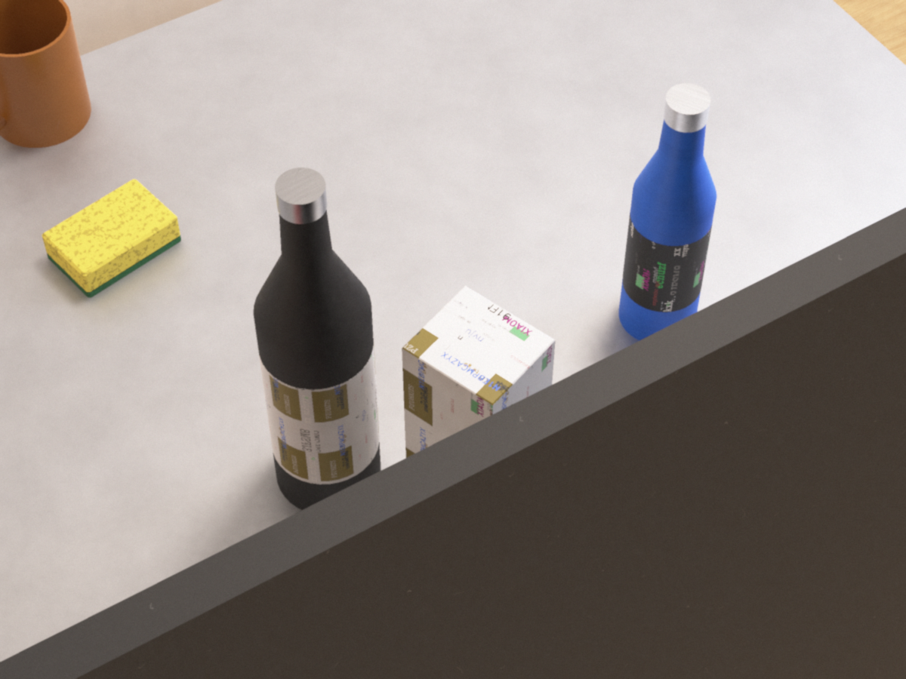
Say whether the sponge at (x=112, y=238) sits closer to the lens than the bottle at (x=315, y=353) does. no
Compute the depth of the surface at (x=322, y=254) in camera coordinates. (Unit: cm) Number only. 108.0
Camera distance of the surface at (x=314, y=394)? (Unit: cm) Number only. 114.7
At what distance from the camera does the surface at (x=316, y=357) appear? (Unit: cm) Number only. 111.7
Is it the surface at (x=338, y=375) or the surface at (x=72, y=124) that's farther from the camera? surface at (x=72, y=124)
